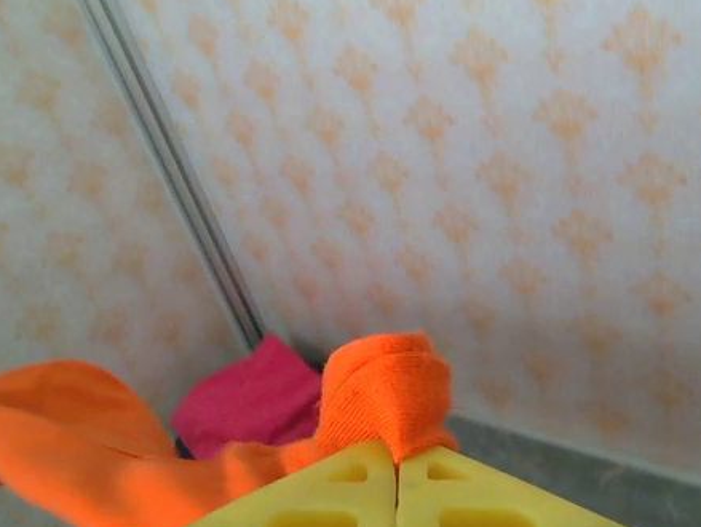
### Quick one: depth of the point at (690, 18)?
It's 16.9 in away.

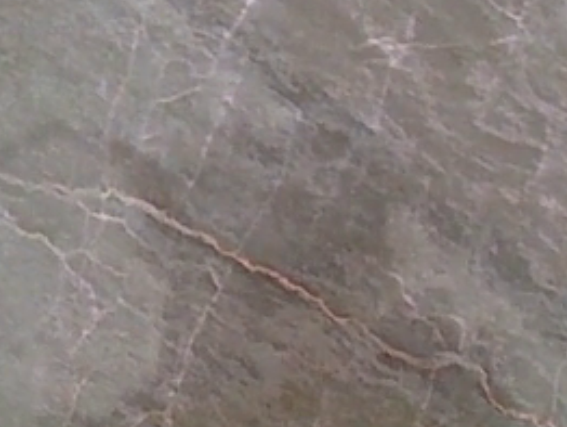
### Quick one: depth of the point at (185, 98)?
It's 3.9 in away.

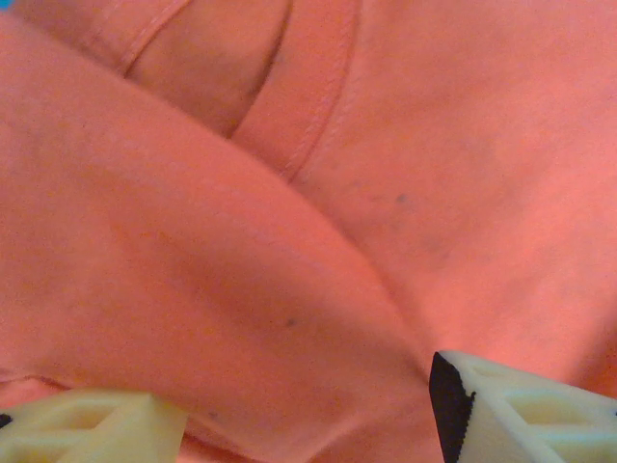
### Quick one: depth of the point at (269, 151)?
It's 4.1 in away.

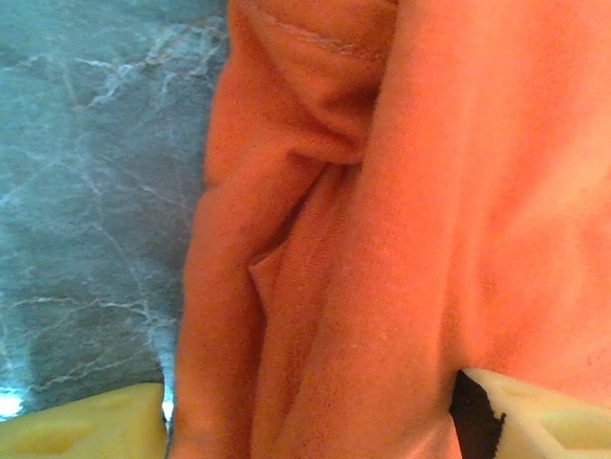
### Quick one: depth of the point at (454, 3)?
It's 3.0 in away.

